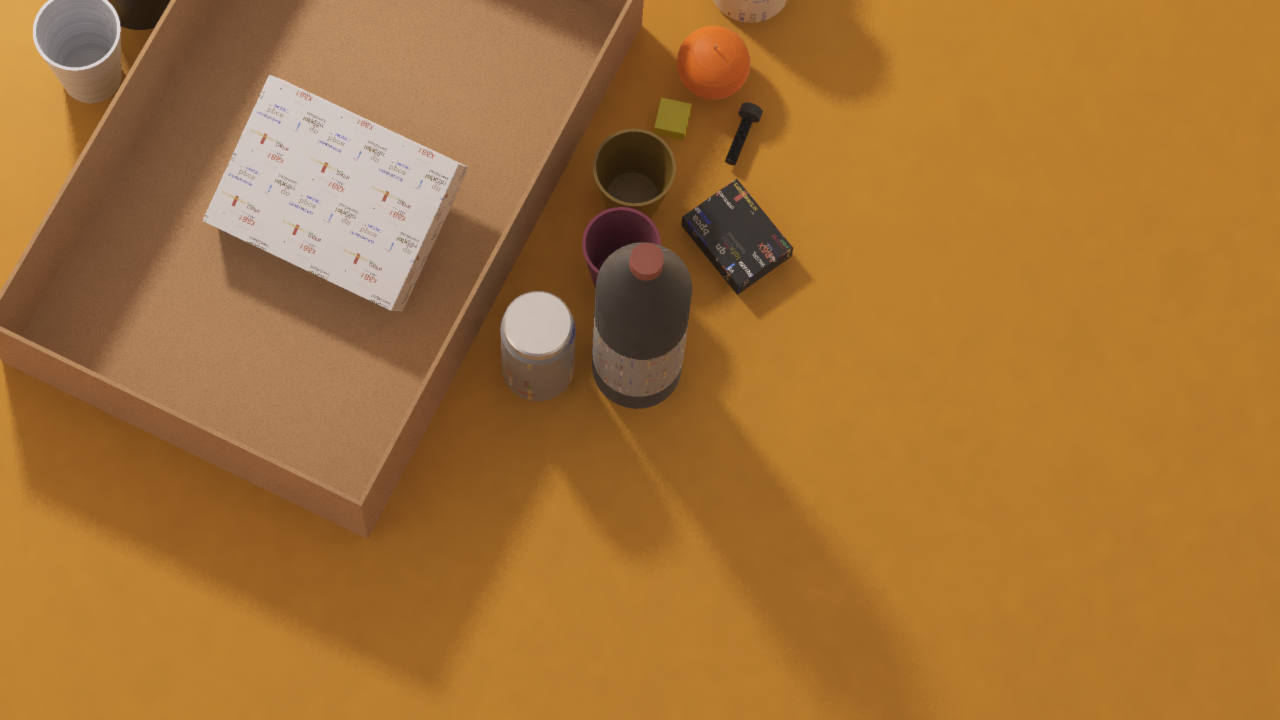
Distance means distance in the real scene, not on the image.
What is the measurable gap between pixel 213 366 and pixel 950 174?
0.756 metres

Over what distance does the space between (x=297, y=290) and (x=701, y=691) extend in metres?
0.560

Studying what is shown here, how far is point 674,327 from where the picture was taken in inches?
116.99

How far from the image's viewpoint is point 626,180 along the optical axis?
127.79 inches

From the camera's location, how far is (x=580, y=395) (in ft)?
10.432

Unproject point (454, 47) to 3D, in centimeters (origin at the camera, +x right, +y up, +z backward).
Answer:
(-18.7, 31.5, -328.6)

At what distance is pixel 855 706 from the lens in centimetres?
309.3

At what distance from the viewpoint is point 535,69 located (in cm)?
328.1

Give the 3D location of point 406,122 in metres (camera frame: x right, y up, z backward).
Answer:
(-0.233, 0.237, -3.259)

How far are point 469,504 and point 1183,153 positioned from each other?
2.629 feet

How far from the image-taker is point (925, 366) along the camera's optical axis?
319.9 centimetres

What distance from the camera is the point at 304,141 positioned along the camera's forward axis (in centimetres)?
315.3

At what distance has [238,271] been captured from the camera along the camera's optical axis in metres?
3.206

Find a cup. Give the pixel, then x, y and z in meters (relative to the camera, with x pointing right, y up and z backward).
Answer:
(81,46), at (-0.559, 0.314, -3.262)

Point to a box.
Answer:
(737,236)

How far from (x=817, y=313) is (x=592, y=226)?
0.247 metres
